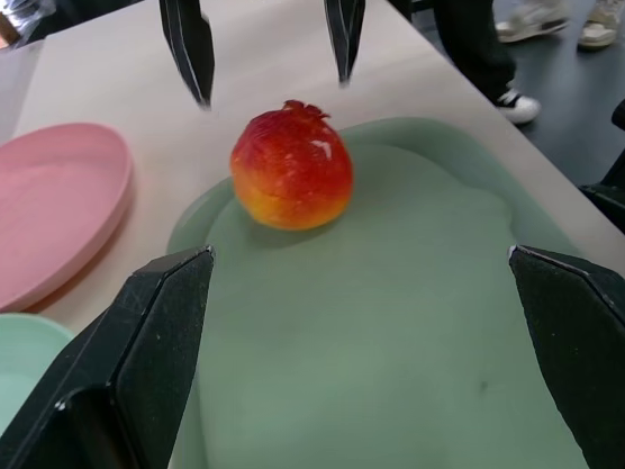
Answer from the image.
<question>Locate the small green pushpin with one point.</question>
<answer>Not in this picture</answer>
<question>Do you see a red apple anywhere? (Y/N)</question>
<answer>Y</answer>
